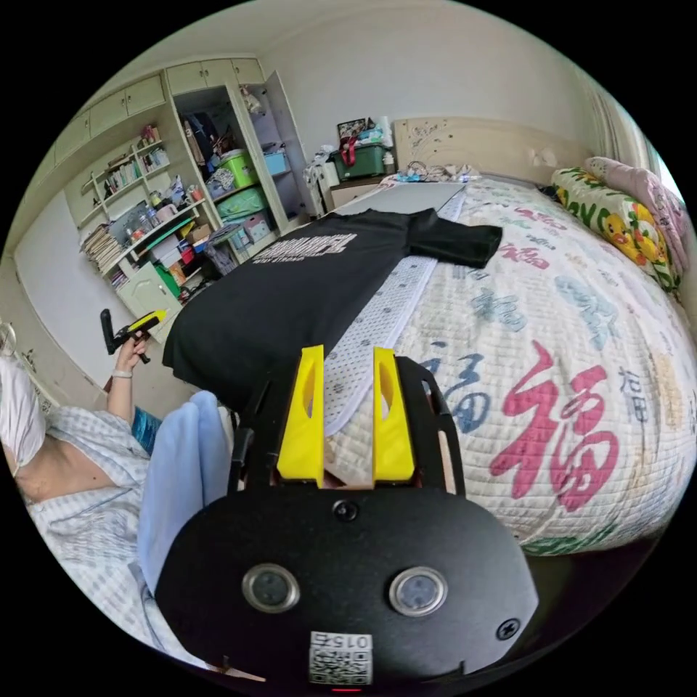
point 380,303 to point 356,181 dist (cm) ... 203.8
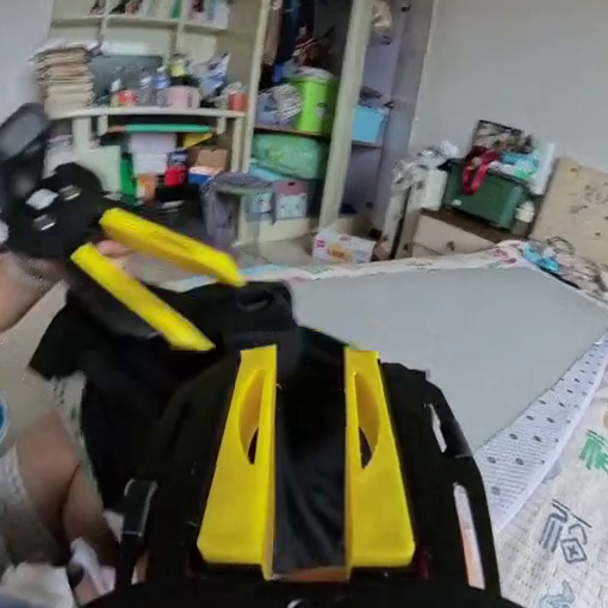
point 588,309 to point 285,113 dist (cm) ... 215.3
